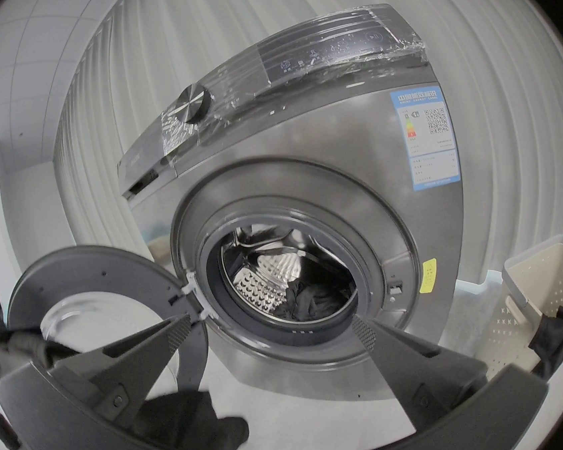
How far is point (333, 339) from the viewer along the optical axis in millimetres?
290

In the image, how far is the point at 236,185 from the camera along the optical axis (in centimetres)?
23.6

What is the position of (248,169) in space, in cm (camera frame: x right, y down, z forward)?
(-4.3, -7.4, 22.0)

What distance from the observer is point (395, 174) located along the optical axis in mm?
170

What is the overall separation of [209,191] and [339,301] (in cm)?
43.0

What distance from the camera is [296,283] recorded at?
1.645 feet

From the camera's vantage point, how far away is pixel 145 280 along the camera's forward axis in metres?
0.262

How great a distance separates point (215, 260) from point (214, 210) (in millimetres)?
124

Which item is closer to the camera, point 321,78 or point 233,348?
point 321,78

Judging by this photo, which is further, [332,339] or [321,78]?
[332,339]

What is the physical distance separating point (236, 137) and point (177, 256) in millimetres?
275

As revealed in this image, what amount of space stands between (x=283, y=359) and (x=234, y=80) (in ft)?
1.791

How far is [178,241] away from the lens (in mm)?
311

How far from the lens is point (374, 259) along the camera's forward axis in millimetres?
219

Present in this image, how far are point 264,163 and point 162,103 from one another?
0.851 metres

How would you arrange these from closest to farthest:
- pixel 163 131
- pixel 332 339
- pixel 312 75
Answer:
pixel 312 75 → pixel 163 131 → pixel 332 339

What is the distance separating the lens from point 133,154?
0.265 m

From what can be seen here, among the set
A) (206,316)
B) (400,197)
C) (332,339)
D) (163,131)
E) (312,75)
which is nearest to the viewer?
(312,75)

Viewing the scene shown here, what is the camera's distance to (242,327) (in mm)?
358

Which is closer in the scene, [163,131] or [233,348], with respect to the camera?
[163,131]

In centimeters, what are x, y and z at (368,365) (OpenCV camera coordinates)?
(18.8, 29.1, 28.1)

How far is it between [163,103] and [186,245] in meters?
0.793

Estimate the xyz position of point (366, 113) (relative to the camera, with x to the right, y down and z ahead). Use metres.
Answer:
(0.091, -0.117, 0.155)
